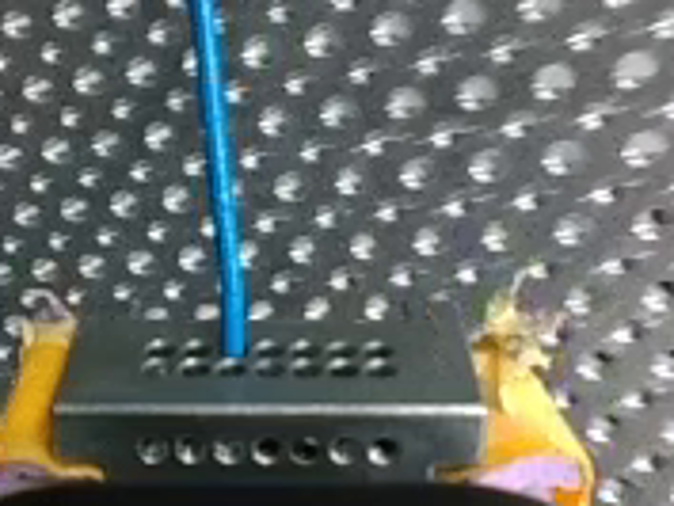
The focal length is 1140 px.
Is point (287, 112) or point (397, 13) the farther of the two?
point (287, 112)

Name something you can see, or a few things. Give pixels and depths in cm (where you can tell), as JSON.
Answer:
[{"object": "grey perforated connector", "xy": [260, 412], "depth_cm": 10.9}, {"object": "blue cable", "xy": [211, 81]}]

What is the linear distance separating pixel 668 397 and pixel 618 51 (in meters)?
0.10

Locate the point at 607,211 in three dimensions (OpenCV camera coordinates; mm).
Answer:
(71, -11, 306)

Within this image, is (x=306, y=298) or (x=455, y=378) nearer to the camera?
(x=455, y=378)

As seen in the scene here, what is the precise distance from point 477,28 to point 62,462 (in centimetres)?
21.5

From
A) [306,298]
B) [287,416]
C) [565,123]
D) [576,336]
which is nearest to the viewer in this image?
[287,416]

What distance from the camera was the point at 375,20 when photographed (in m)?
0.31

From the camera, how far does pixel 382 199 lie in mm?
328

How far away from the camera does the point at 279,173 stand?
1.109 feet

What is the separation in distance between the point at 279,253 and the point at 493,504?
0.26m

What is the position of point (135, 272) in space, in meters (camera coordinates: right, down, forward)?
(-0.066, 0.006, 0.371)

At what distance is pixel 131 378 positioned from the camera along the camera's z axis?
0.11 metres

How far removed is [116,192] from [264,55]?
0.231 ft

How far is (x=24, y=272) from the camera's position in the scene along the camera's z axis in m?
0.39

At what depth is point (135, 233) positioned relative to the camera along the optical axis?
36.5 centimetres

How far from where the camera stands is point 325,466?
111 millimetres

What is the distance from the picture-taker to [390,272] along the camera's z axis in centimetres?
33.6
